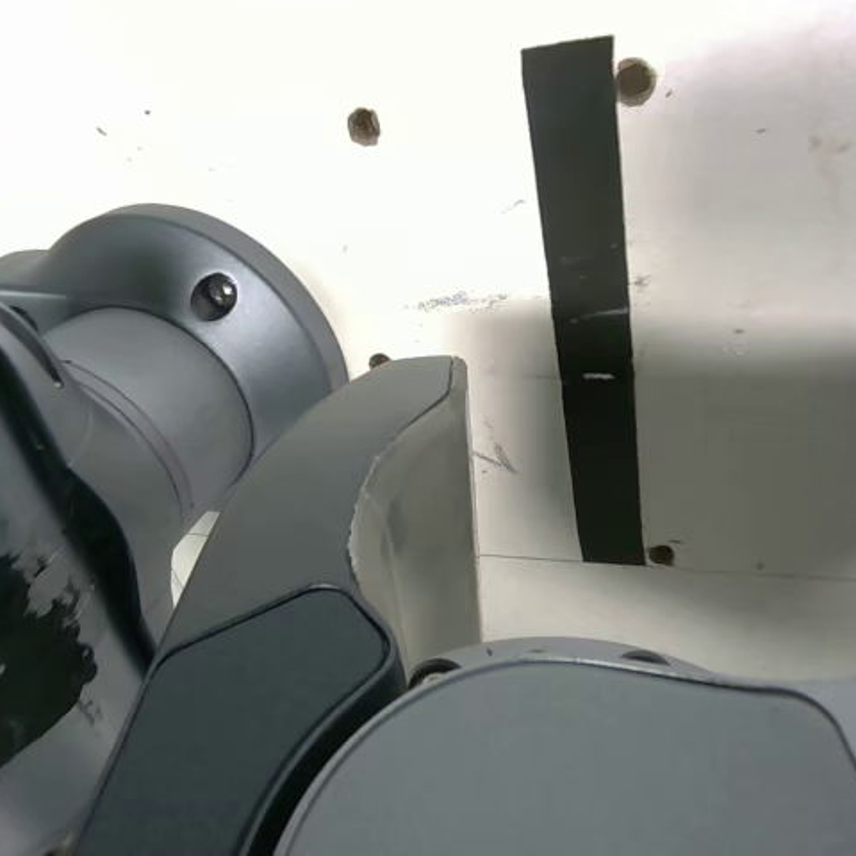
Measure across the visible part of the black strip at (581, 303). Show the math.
Physical size ≈ 1.9 cm
Edge pixels: (551, 305), (628, 300)
Size in the image = √((628 - 551)² + (305 - 300)²) = 77 px
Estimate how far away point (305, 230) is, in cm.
18.9
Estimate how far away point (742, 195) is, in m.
0.155
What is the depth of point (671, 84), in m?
0.147
